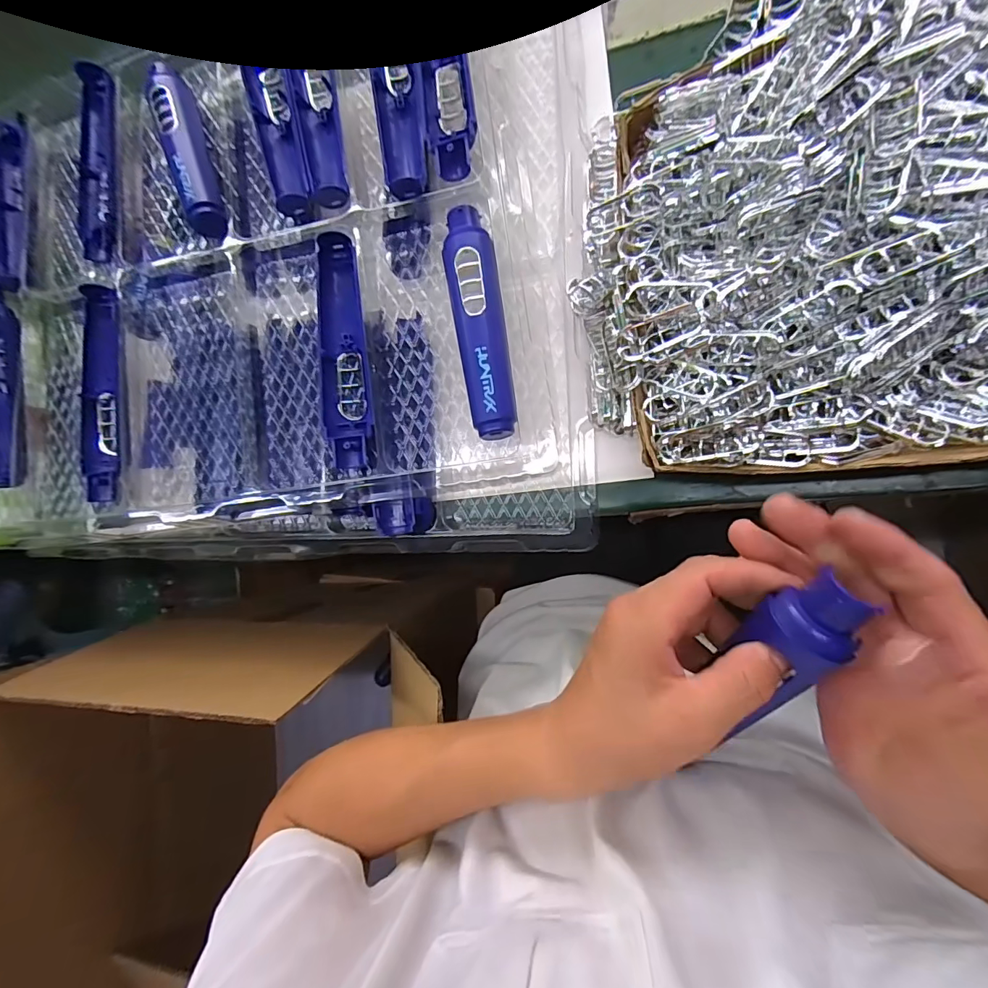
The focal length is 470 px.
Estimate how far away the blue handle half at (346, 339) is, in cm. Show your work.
Endpoints: (339, 233), (351, 476)
Physical size ≈ 18.5 cm
Apparent size = √((351 − 339)² + (476 − 233)²) = 243 px
Distance from the camera = focal length × physical size ÷ apparent size = 470 × 18.5 ÷ 243 = 35.8 cm
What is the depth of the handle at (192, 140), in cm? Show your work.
Endpoints: (159, 61), (214, 241)
Physical size ≈ 15.6 cm
Apparent size = √((214 − 159)² + (241 − 61)²) = 188 px
Distance from the camera = focal length × physical size ÷ apparent size = 470 × 15.6 ÷ 188 = 39.0 cm
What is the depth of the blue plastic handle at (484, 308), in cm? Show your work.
Endpoints: (460, 205), (499, 440)
Physical size ≈ 17.3 cm
Apparent size = √((499 − 460)² + (440 − 205)²) = 238 px
Distance from the camera = focal length × physical size ÷ apparent size = 470 × 17.3 ÷ 238 = 34.2 cm
